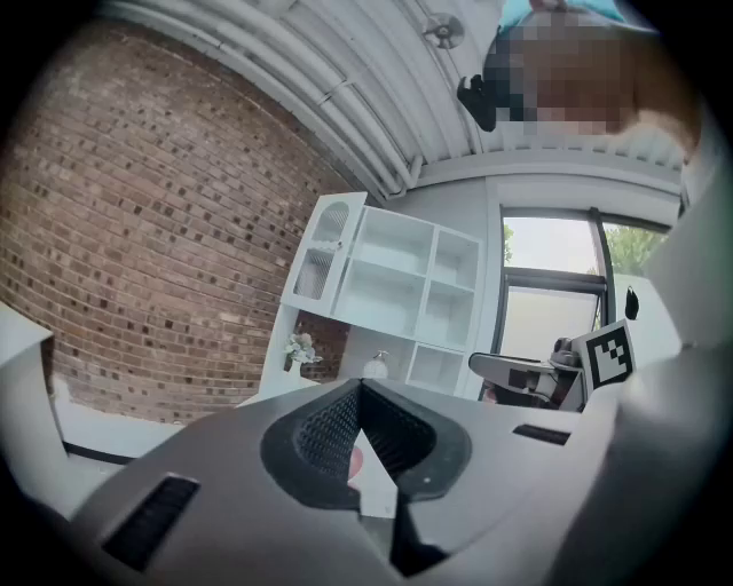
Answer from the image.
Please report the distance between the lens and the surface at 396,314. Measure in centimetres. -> approx. 105 cm
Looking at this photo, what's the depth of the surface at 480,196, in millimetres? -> approx. 1184 mm
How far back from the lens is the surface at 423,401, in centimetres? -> approx. 8 cm
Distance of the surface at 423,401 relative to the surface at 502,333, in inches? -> approx. 56 in
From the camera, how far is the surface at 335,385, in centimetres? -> approx. 10 cm
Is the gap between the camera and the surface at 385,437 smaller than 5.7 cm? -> no
